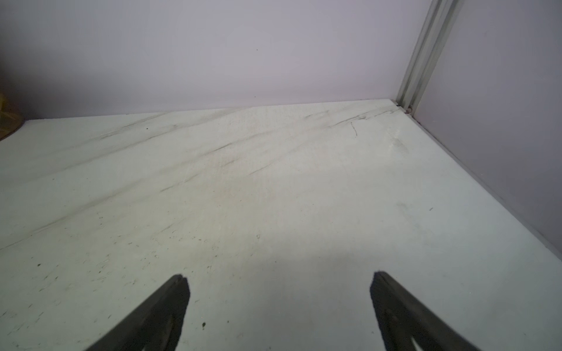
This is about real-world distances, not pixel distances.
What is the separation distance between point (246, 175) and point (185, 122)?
6.75 inches

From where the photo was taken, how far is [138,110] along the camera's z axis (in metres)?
0.40

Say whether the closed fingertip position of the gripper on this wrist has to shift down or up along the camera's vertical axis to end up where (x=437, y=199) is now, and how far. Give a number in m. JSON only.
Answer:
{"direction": "up", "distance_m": 0.021}

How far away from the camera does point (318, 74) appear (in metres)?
0.38

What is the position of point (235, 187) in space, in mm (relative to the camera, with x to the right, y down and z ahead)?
(-50, 18, 235)

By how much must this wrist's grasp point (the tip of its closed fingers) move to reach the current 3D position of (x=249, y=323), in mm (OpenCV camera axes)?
(-21, 52, 48)

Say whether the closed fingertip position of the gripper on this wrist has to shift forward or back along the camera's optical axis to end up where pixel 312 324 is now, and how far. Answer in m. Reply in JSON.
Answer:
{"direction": "forward", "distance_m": 0.047}

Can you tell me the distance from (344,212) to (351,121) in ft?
0.59

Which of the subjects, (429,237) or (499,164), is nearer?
(429,237)

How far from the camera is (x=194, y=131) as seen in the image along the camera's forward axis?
0.32 metres

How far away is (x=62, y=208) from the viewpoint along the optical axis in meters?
0.22

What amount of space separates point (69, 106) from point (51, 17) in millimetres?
144

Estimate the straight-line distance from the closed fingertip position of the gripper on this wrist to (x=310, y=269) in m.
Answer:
0.08

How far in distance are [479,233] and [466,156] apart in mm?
180

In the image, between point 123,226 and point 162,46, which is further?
point 162,46

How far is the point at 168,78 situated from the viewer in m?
0.36

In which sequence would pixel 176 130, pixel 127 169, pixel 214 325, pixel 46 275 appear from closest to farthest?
pixel 214 325
pixel 46 275
pixel 127 169
pixel 176 130

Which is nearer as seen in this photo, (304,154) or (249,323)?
(249,323)

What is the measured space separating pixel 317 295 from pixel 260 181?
12.8 centimetres

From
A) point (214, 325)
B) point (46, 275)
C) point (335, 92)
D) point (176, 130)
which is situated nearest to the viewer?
point (214, 325)

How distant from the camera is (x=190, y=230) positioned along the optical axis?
7.68 inches

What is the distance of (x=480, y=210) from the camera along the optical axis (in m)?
0.21

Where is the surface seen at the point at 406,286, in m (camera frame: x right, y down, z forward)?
(0.103, 0.086, 0.158)

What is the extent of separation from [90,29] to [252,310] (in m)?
0.44

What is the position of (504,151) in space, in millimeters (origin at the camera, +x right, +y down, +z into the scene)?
(300, -24, 260)

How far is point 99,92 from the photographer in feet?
1.21

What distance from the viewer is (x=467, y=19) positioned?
0.971ft
